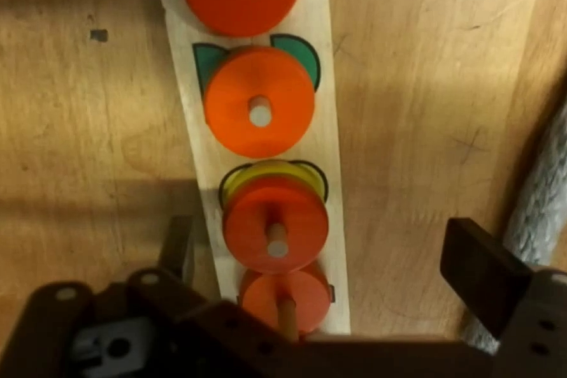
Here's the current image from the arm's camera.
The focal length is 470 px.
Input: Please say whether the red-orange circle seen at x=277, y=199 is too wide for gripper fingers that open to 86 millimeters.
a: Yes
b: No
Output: b
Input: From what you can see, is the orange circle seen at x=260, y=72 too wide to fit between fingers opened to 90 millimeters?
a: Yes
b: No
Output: b
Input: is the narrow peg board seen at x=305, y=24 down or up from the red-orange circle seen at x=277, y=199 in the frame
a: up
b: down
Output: a
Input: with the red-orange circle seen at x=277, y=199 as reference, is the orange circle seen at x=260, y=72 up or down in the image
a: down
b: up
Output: b
